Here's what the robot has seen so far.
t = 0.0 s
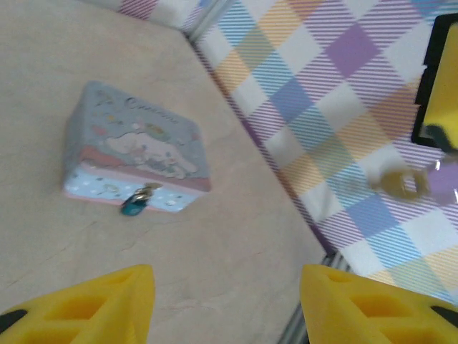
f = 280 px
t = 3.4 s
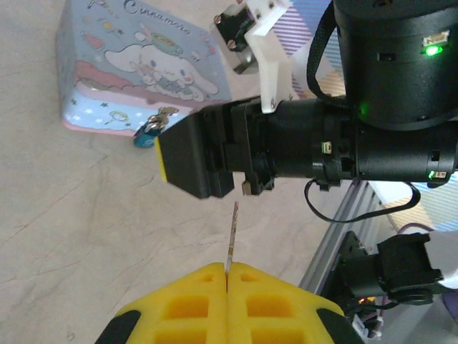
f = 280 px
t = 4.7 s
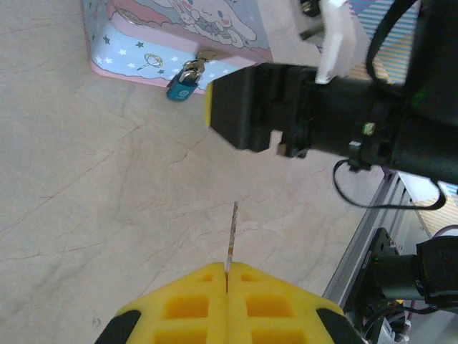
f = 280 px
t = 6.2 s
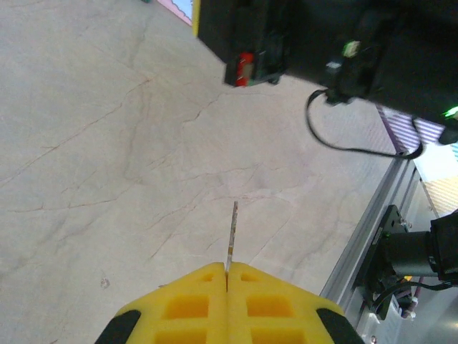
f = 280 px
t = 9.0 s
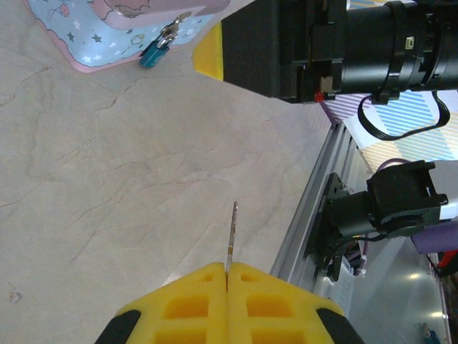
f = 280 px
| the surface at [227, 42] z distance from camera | 172 mm |
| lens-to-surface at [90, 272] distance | 188 mm |
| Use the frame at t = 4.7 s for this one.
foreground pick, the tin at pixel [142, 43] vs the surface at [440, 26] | The surface at [440, 26] |
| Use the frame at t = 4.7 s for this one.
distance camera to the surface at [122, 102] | 260 mm |
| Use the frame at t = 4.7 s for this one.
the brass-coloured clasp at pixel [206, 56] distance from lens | 252 mm |
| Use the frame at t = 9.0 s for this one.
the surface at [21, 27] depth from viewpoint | 211 mm |
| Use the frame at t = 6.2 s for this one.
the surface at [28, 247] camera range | 161 mm |
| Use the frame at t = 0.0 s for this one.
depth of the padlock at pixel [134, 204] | 352 mm |
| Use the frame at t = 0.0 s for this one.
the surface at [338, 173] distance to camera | 711 mm |
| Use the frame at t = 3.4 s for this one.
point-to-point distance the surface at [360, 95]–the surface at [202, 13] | 479 mm |
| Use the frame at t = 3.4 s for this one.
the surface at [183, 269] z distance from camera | 298 mm |
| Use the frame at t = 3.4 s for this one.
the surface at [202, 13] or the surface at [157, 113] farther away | The surface at [202, 13] |
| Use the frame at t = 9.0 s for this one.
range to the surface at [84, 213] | 198 mm |
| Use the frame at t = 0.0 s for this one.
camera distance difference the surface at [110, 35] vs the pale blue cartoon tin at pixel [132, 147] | 215 mm |
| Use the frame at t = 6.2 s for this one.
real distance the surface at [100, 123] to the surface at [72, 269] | 101 mm |
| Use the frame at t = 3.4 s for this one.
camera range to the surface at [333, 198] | 564 mm |
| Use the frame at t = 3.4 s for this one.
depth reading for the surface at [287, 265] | 403 mm |
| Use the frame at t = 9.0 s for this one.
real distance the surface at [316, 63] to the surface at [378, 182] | 266 mm |
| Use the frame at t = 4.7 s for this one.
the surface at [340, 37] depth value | 182 mm |
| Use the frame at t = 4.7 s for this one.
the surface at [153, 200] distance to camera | 250 mm |
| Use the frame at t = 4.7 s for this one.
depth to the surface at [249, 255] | 301 mm |
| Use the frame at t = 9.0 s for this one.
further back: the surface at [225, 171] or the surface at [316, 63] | The surface at [225, 171] |
